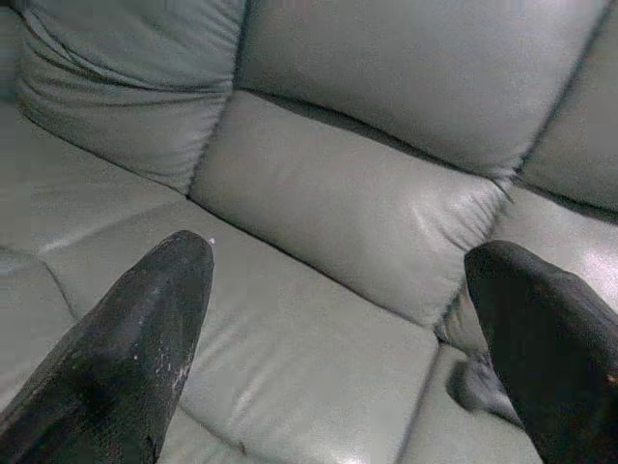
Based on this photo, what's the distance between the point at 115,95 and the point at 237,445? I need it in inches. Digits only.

28.4

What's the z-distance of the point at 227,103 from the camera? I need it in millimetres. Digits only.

814

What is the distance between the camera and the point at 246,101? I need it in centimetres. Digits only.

78.7

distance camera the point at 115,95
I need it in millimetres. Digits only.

817

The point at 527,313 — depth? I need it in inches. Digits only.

3.0

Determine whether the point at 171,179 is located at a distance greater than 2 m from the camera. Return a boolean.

False

